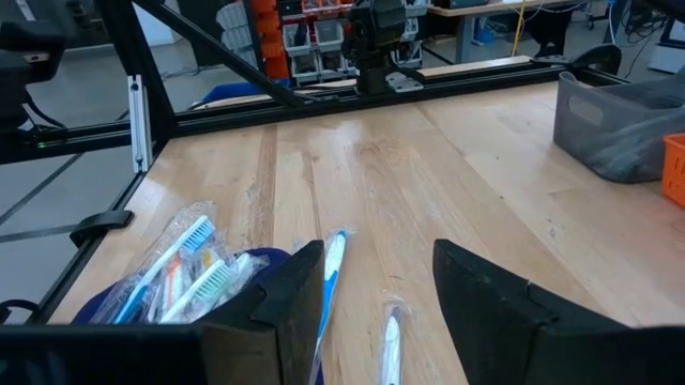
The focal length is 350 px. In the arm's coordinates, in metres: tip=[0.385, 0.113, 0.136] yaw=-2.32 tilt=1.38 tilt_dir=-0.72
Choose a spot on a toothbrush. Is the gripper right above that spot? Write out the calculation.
Toothbrush: pixel (194, 236)
Going straight down, the gripper lands: below the image
Error right in the image ≈ -0.139 m
Error up in the image ≈ 0.126 m
Image right, in the arm's axes = (cos(yaw), sin(yaw)) = (cos(-2.32), sin(-2.32)) = (-0.681, -0.732)
Image up, in the arm's axes = (-sin(yaw), cos(yaw)) = (0.732, -0.681)
Move = error right · image right + error up · image up = -0.139 · (-0.681, -0.732) + 0.126 · (0.732, -0.681) = (0.187, 0.016) m
Target = tip + move = (0.385, 0.113) + (0.187, 0.016) = (0.572, 0.129) m
Length of the move = √(0.187² + 0.016²) = 0.188 m
Lined up (within 0.02 m)? 0.188 ≥ 0.02, so no
